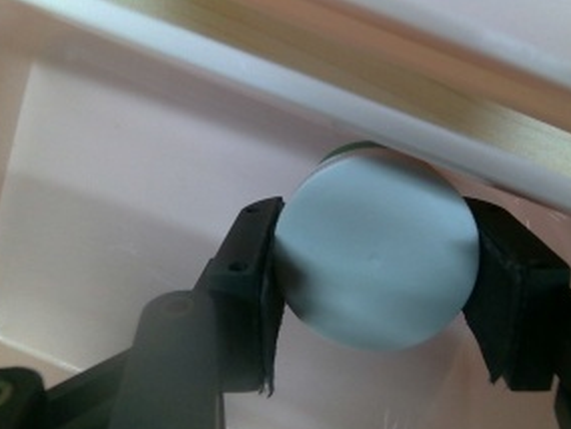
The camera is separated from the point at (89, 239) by 195 mm.
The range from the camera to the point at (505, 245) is 74 mm.
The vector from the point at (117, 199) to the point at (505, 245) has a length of 158 mm.
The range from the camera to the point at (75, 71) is 180 mm.
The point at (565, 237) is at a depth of 162 mm.
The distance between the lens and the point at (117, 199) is 189 mm.
